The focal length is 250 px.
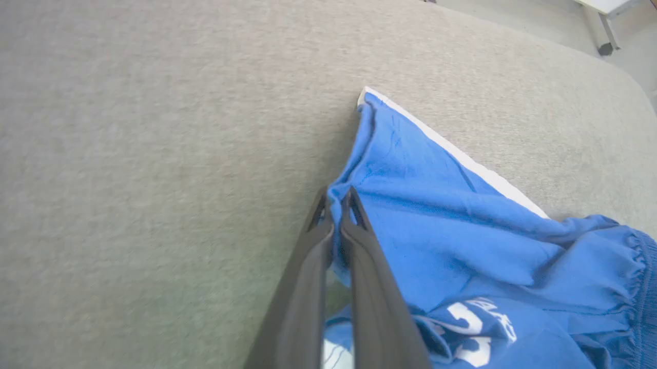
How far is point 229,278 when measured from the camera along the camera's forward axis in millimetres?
147

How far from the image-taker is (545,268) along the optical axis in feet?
0.593

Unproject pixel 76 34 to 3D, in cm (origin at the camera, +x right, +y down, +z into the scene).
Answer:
(-15.9, -8.9, 15.2)

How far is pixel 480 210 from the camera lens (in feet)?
0.590

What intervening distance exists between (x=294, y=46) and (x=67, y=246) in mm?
191

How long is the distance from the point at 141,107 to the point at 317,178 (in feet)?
0.385

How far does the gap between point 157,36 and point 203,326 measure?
7.33 inches

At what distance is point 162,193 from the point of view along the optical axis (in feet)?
0.480

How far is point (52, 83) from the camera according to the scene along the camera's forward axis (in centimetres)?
14.2

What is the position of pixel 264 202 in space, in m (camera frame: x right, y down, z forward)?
(-0.039, 0.018, 0.161)

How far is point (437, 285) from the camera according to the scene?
0.163m

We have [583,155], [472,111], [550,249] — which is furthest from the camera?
[583,155]

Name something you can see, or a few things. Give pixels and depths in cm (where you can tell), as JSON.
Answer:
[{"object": "garment", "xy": [462, 246], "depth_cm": 16.4}, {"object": "white logo", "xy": [472, 328]}, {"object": "gathered waistband", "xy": [644, 287]}]

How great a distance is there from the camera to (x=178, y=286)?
139 millimetres

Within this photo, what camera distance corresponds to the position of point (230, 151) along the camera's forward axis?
0.162 meters

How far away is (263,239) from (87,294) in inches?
3.74

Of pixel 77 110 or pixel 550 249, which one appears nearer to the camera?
pixel 77 110

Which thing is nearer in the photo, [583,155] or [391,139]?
[391,139]
